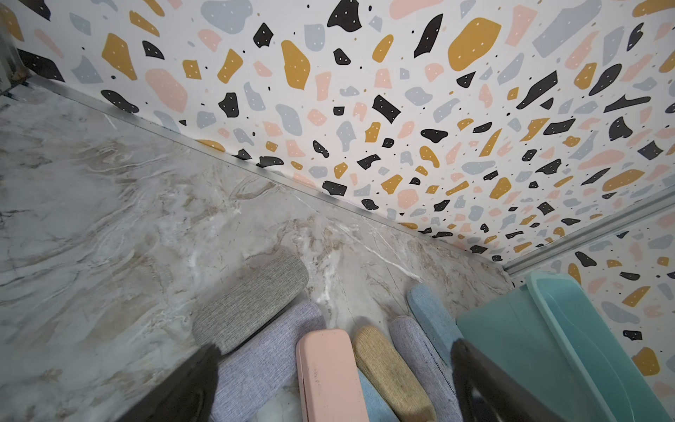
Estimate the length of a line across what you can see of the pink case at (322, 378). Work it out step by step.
Actual size ≈ 7.4 cm
Edges: (298, 381), (359, 374)
Apparent size = sqrt((359 - 298)^2 + (381 - 374)^2) = 61 px
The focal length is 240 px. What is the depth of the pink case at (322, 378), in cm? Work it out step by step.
Distance = focal length * actual size / apparent size = 240 * 7.4 / 61 = 29.1 cm
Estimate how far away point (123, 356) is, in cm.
23.8
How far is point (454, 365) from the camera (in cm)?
9.3
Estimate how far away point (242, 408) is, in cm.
24.0
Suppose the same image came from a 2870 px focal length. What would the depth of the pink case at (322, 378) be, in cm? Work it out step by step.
Distance = focal length * actual size / apparent size = 2870 * 7.4 / 61 = 348.2 cm
